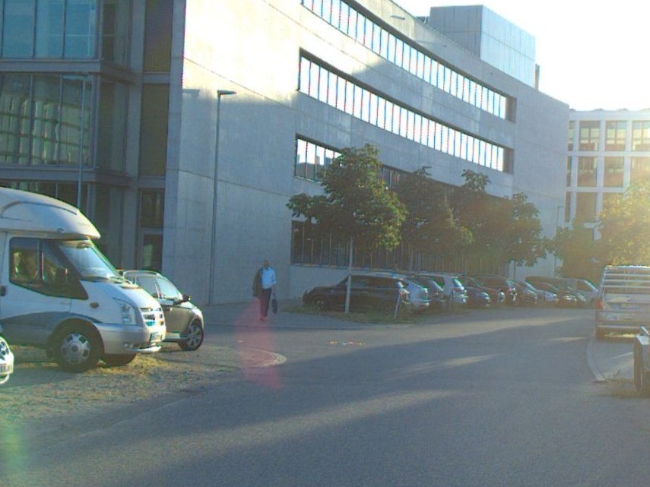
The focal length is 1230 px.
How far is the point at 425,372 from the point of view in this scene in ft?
70.6

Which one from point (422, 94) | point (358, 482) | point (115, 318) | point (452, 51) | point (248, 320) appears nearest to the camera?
point (358, 482)

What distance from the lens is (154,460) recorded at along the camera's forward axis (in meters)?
10.8

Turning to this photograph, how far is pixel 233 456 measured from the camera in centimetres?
1117

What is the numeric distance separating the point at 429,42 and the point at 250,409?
189 ft

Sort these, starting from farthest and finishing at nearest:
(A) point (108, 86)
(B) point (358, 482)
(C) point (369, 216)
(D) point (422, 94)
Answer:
(D) point (422, 94) → (A) point (108, 86) → (C) point (369, 216) → (B) point (358, 482)

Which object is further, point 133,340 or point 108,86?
point 108,86

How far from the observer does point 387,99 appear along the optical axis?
65391mm

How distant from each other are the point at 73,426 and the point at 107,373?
6.02m

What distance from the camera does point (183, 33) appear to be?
40.8m

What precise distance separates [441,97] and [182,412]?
59855 millimetres

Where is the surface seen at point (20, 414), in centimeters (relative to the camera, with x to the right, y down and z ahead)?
(-337, 182, 1400)

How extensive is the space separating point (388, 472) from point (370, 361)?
1430 cm

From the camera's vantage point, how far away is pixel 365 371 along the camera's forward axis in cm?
2180

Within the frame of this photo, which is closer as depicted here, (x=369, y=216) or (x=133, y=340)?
(x=133, y=340)

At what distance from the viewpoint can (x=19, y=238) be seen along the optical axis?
19.1 m

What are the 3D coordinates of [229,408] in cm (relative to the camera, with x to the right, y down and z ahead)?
(-118, 195, 1534)

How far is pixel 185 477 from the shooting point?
981cm

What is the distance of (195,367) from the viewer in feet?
71.5

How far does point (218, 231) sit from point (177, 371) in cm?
2392

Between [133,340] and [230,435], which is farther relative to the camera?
[133,340]

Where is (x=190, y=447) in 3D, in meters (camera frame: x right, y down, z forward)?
(-1.25, 1.82, 11.65)

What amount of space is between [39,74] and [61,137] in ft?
7.18
